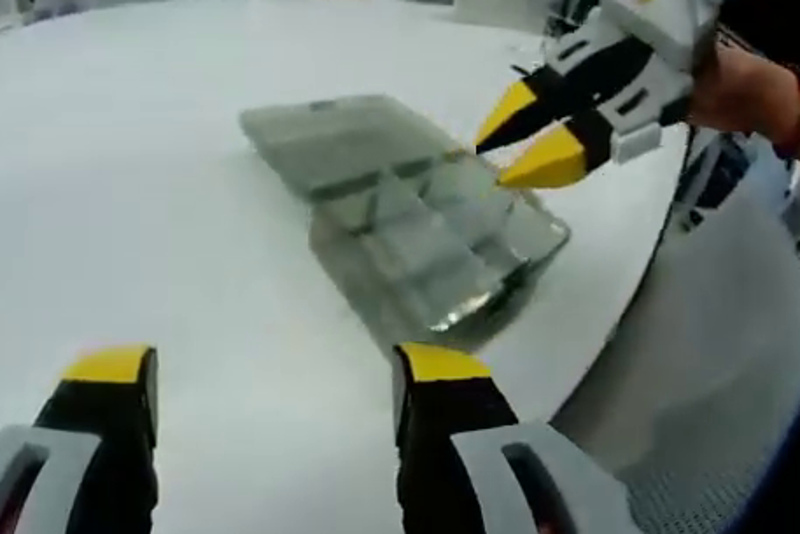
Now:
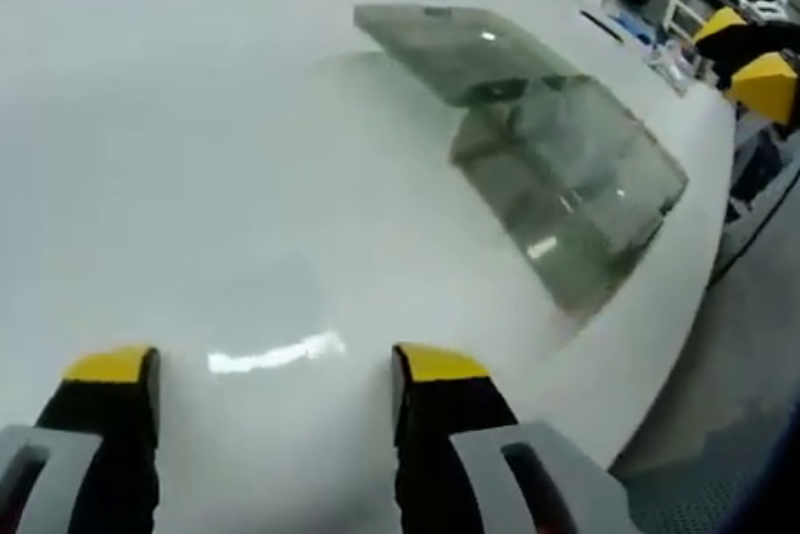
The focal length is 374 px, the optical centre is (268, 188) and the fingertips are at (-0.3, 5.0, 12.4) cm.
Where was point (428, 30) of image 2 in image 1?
[305, 125]
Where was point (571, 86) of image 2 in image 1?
[456, 161]
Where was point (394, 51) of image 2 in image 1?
[265, 155]
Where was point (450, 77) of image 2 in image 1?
[318, 169]
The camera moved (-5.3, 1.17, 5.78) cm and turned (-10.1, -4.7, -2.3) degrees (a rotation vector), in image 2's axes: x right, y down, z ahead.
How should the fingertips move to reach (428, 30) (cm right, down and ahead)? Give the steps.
Match in image 1: (305, 125)
Lens distortion: too large to triangulate
Estimated depth ≈ 25.1 cm
Right of the camera ≈ 12.3 cm
Down from the camera ≈ -12.2 cm
From the fingertips = (right, down, depth) - fingertips = (12.3, -12.2, 25.1) - (-0.3, 5.0, 12.4) = (12.6, -17.2, 12.7) cm
Between the fingers? no
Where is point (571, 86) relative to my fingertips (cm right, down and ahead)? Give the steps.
Match in image 1: (456, 161)
Lens distortion: too large to triangulate
Estimated depth ≈ 18.4 cm
Right of the camera ≈ 20.6 cm
Down from the camera ≈ -6.9 cm
From the fingertips = (right, down, depth) - fingertips = (20.6, -6.9, 18.4) - (-0.3, 5.0, 12.4) = (20.9, -11.9, 6.0) cm
Between the fingers? no
